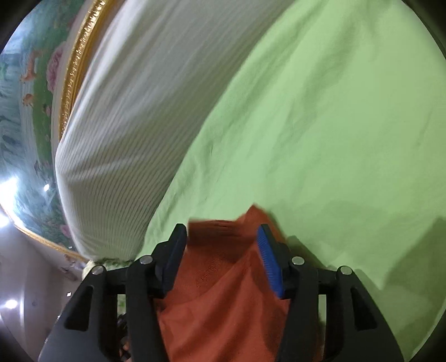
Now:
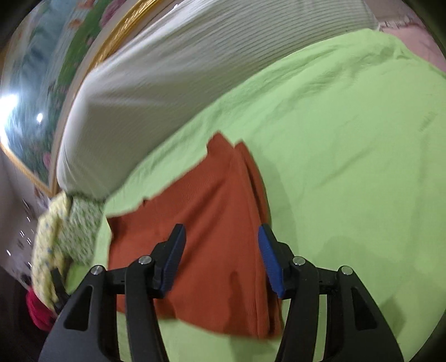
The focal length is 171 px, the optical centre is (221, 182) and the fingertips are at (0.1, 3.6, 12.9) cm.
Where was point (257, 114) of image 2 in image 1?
[264, 131]
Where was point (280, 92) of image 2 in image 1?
[281, 87]
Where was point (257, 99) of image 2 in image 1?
[253, 109]
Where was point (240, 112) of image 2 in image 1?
[236, 136]
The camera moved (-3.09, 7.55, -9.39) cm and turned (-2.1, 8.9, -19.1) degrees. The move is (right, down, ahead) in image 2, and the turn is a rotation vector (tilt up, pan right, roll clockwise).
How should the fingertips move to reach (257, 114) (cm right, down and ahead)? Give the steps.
Match in image 1: (264, 131)
Lens distortion: too large to triangulate
Estimated depth ≈ 28.0 cm
Right of the camera ≈ 6.4 cm
Down from the camera ≈ -11.9 cm
Offset = (right, down, depth) - fingertips = (6.4, -11.9, 28.0) - (0.1, 3.6, 12.9) = (6.3, -15.5, 15.1) cm
If I closed now, would that point be between the fingertips? no
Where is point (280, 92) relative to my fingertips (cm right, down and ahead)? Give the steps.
Match in image 1: (281, 87)
Lens distortion: too large to triangulate
Estimated depth ≈ 26.2 cm
Right of the camera ≈ 10.6 cm
Down from the camera ≈ -16.2 cm
Offset = (right, down, depth) - fingertips = (10.6, -16.2, 26.2) - (0.1, 3.6, 12.9) = (10.5, -19.8, 13.3) cm
If I closed now, would that point be between the fingertips? no
